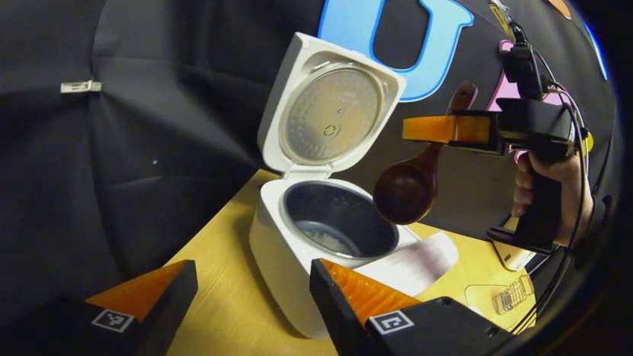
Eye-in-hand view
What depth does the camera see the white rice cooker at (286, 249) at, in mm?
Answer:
Looks like 299 mm.
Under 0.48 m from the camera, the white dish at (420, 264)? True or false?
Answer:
true
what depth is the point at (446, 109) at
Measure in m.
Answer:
0.488 m.
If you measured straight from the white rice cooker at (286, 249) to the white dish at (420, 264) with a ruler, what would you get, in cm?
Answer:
It's about 17.5 cm.
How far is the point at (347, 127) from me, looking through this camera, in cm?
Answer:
It's 44.0 cm away.
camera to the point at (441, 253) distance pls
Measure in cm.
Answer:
Somewhere near 31.0 cm.
